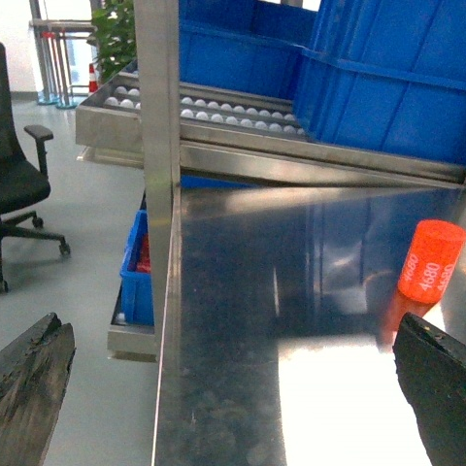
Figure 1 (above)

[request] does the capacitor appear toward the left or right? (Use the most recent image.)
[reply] Right.
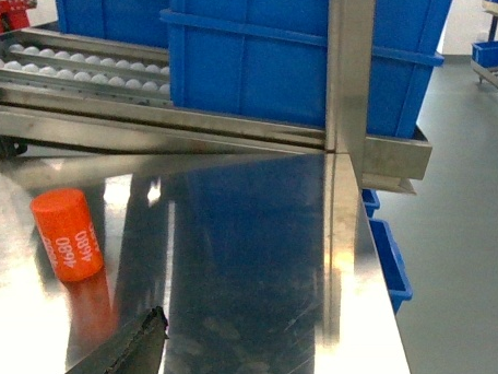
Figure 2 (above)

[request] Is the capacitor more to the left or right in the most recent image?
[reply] Left.
